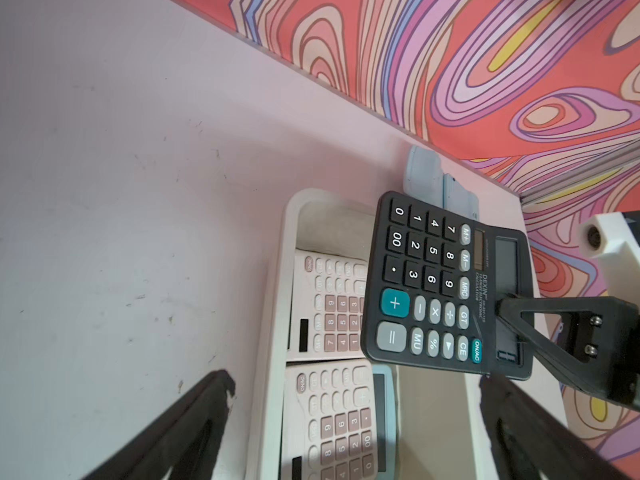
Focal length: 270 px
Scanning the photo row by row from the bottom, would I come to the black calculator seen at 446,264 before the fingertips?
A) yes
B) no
B
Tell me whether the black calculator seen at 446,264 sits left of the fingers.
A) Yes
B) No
B
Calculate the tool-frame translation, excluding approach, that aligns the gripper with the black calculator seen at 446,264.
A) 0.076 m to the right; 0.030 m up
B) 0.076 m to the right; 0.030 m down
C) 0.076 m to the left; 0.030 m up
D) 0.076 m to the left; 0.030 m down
B
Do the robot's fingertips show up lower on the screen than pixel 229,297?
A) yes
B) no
A
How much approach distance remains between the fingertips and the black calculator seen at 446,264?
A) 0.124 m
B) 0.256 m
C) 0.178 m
A
